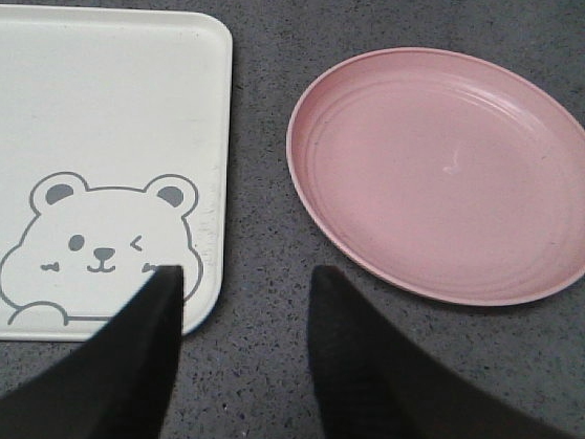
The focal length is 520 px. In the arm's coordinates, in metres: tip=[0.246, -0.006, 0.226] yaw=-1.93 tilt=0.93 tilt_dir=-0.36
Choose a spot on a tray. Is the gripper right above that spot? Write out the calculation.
Tray: at (71, 125)
Spot straight below the gripper: (237, 412)
Error right in the picture ≈ -0.119 m
Error up in the picture ≈ 0.183 m
Picture right, in the arm's axes = (cos(yaw), sin(yaw)) = (cos(-1.93), sin(-1.93)) = (-0.352, -0.936)
Picture up, in the arm's axes = (-sin(yaw), cos(yaw)) = (0.936, -0.352)
Move = error right × picture right + error up × picture up = -0.119 × (-0.352, -0.936) + 0.183 × (0.936, -0.352) = (0.213, 0.047) m
Goal = tip + move = (0.246, -0.006) + (0.213, 0.047) = (0.459, 0.041) m
Length of the move = √(0.213² + 0.047²) = 0.218 m
Lined up (within 0.02 m)? 0.218 ≥ 0.02, so no
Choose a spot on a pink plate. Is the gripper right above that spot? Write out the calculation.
Pink plate: at (436, 165)
Spot straight below the gripper: (237, 412)
Error right in the picture ≈ 0.131 m
Error up in the picture ≈ 0.155 m
Picture right, in the arm's axes = (cos(yaw), sin(yaw)) = (cos(-1.93), sin(-1.93)) = (-0.352, -0.936)
Picture up, in the arm's axes = (-sin(yaw), cos(yaw)) = (0.936, -0.352)
Move = error right × picture right + error up × picture up = 0.131 × (-0.352, -0.936) + 0.155 × (0.936, -0.352) = (0.099, -0.177) m
Goal = tip + move = (0.246, -0.006) + (0.099, -0.177) = (0.345, -0.183) m
Length of the move = √(0.099² + (-0.177)²) = 0.203 m
Lined up (within 0.02 m)? 0.203 ≥ 0.02, so no
